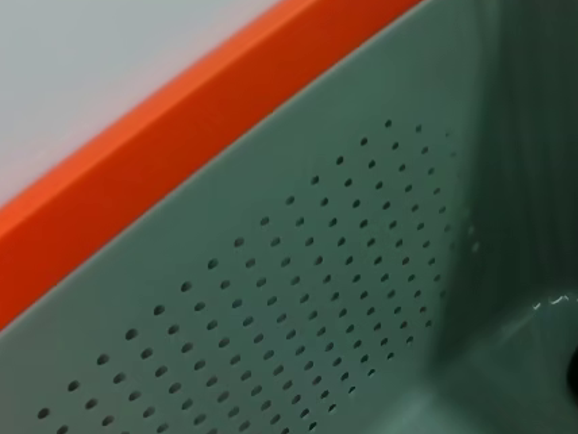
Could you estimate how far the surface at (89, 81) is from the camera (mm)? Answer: about 200 millimeters
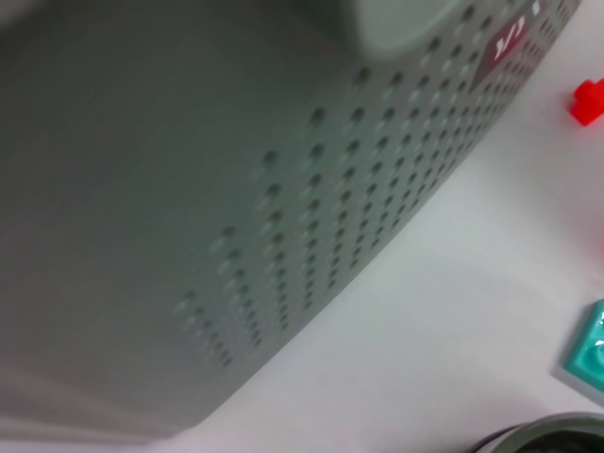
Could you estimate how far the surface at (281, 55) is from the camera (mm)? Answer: about 66 millimeters
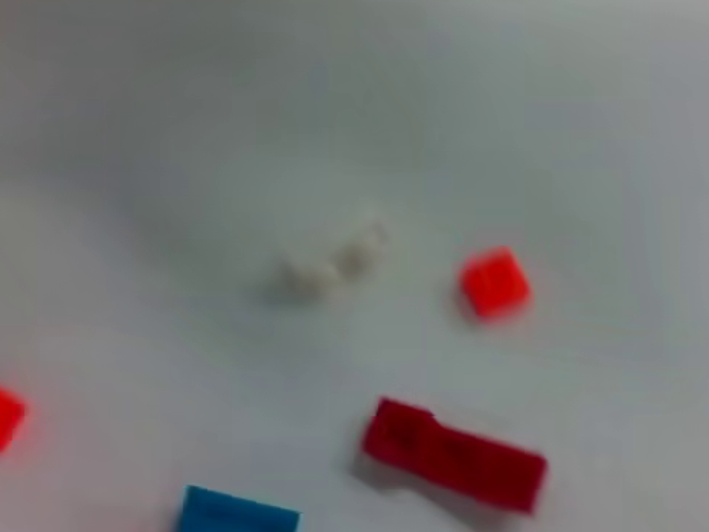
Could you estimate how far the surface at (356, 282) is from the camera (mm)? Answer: about 288 millimeters
